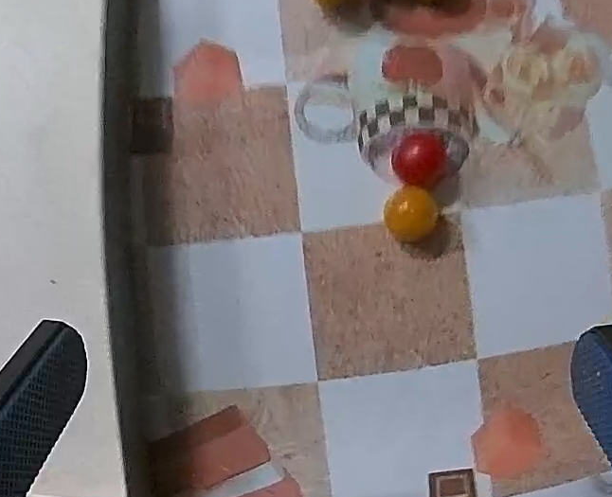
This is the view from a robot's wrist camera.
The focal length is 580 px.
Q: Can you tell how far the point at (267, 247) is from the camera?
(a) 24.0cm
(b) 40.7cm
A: (a) 24.0cm
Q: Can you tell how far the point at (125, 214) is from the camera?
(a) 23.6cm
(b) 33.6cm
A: (a) 23.6cm
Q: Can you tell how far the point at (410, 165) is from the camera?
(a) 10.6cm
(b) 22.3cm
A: (b) 22.3cm
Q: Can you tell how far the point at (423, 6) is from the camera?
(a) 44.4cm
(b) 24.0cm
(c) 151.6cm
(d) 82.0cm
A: (b) 24.0cm
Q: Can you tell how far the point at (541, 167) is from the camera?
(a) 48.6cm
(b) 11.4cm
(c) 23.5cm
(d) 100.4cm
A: (c) 23.5cm
